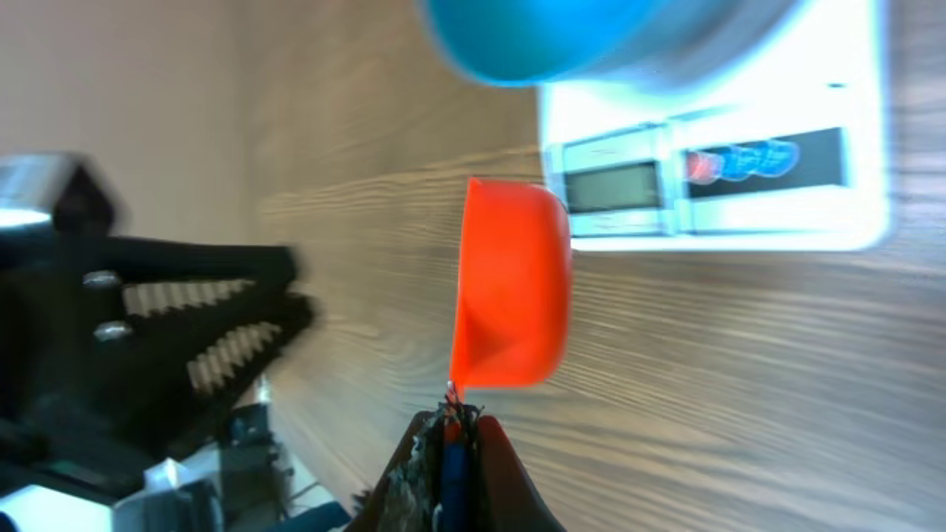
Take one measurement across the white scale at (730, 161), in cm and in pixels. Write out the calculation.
Real size ≈ 15.7 cm
Edge pixels: (542, 131), (883, 123)
Size in the image = √((883 − 542)² + (131 − 123)²) = 341 px
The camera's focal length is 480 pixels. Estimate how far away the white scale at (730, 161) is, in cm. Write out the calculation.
Distance from the camera = focal length × real size / size in the image = 480 × 15.7 / 341 = 22.1 cm
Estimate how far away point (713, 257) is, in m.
0.235
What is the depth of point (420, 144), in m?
0.425
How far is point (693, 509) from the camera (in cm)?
25.2
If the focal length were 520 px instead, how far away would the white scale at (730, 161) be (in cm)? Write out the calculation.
Distance from the camera = focal length × real size / size in the image = 520 × 15.7 / 341 = 23.9 cm
